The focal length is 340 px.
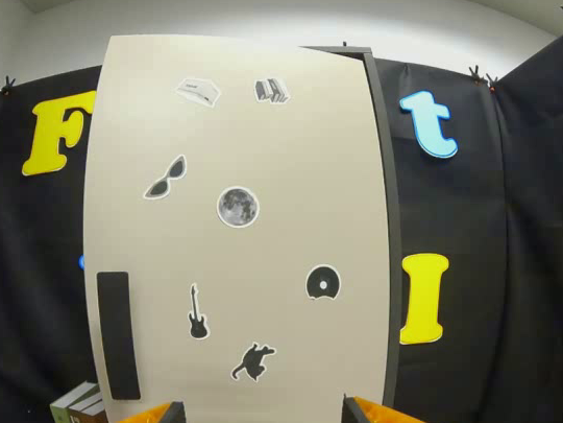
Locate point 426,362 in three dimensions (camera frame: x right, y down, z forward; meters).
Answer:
(0.424, 0.466, 0.793)

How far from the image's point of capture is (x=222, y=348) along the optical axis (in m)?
0.309

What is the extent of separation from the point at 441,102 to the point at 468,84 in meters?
0.195

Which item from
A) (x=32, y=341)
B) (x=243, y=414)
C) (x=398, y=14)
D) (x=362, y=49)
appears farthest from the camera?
(x=398, y=14)

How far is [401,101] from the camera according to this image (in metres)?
0.908

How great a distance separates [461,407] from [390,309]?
2.665 feet

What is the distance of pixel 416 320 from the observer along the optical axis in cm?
81.2

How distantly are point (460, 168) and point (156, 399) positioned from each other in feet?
3.188

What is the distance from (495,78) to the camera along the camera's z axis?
0.953m

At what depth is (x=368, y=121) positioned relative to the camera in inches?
15.72

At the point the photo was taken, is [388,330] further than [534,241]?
No

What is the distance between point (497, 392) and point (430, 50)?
1.307 metres

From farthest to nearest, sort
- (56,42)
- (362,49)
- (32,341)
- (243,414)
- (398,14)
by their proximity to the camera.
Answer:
(398,14)
(56,42)
(32,341)
(362,49)
(243,414)

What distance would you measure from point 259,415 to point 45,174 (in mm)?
832

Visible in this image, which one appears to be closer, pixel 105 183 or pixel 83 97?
pixel 105 183

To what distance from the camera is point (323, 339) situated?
0.337 metres

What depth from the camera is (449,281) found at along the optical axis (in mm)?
834

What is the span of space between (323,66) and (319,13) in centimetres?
101.4

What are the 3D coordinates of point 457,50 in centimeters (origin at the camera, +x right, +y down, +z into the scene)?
(69.6, -74.1, 105.1)

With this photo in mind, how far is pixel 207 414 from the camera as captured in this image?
0.288 m

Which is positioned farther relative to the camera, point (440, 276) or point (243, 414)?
point (440, 276)

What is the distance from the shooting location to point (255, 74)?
1.228 ft

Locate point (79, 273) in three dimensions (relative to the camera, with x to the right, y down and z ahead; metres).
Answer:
(-0.499, 0.160, 0.707)
